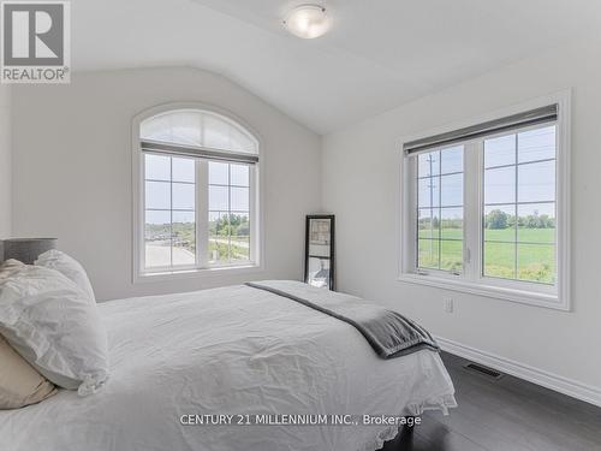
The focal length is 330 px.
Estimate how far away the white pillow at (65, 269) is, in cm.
163.3
